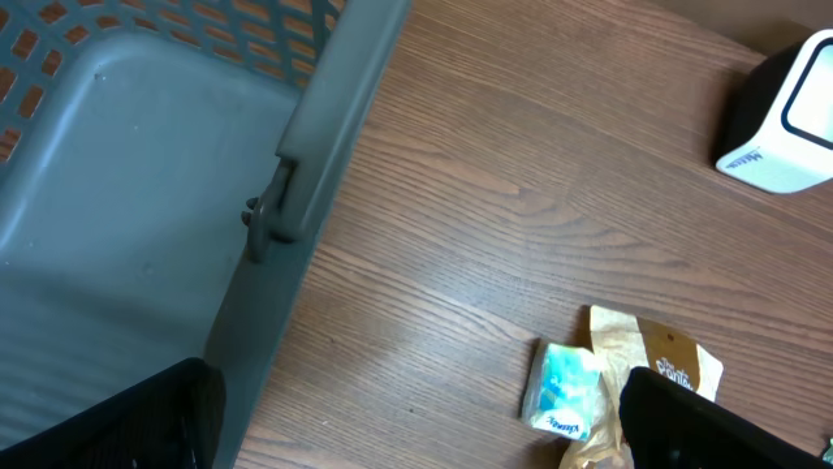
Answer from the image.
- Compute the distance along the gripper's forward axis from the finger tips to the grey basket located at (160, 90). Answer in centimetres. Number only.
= 29.5
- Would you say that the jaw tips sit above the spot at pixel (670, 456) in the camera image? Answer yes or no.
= yes
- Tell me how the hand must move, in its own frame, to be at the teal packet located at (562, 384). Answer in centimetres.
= right 12.1, then down 19.4, then forward 19.1
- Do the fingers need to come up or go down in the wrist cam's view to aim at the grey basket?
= up
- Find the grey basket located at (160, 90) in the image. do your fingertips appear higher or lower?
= lower
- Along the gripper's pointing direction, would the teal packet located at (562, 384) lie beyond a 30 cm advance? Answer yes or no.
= no
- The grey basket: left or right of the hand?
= left
